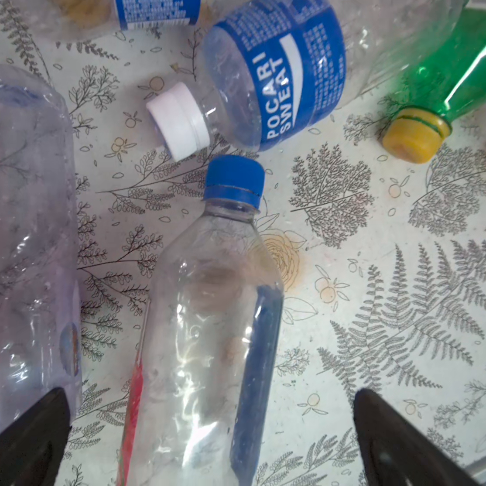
Question: the move, not forward, that aims the claw at the Pocari Sweat bottle near (278, 76)?
Answer: Right: 0.029 m, up: 0.089 m

Question: How far does the hand need to go straight ahead to be even with the Pocari Sweat bottle near (278, 76)?
Answer: About 0.079 m

